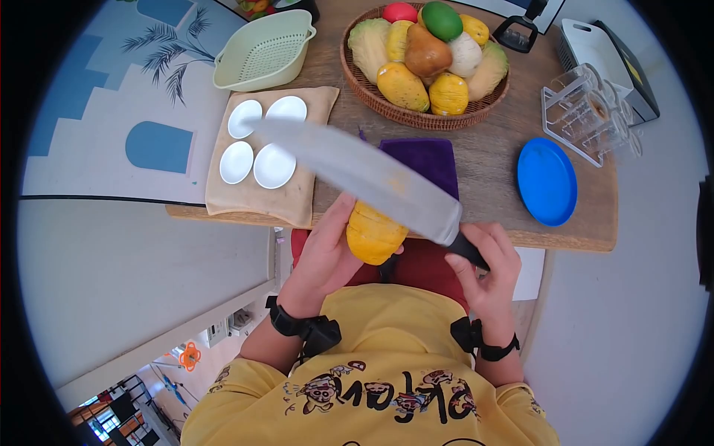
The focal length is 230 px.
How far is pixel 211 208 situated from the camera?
40.9 cm

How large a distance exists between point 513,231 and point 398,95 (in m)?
0.32

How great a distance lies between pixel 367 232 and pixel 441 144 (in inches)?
10.13

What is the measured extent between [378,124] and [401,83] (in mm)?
110

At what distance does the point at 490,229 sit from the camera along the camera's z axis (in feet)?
0.71

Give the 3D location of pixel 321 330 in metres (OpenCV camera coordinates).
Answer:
(-0.053, 0.114, 0.251)

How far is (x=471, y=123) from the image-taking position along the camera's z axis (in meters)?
0.36

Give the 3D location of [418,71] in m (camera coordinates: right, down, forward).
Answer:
(0.075, -0.234, 0.263)

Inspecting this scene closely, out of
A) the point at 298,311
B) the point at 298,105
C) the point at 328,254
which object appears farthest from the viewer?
the point at 298,105

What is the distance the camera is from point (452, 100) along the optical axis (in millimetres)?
299

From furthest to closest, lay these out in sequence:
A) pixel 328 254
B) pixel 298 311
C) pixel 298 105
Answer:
pixel 298 105 → pixel 298 311 → pixel 328 254

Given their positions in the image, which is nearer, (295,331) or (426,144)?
(295,331)

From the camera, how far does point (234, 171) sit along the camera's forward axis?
384 mm

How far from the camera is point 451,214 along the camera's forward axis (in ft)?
0.69

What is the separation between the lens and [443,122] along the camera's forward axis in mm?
342

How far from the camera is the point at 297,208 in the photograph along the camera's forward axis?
0.39 meters

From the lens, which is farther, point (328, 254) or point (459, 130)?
point (459, 130)

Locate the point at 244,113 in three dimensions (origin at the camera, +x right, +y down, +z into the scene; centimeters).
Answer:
(-24.9, -24.7, 37.5)

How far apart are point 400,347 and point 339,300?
0.15 metres

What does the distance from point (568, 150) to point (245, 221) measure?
2.397 feet

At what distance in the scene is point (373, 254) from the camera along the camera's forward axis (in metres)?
0.20

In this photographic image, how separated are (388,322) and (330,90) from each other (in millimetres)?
423

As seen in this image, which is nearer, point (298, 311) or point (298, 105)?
point (298, 311)
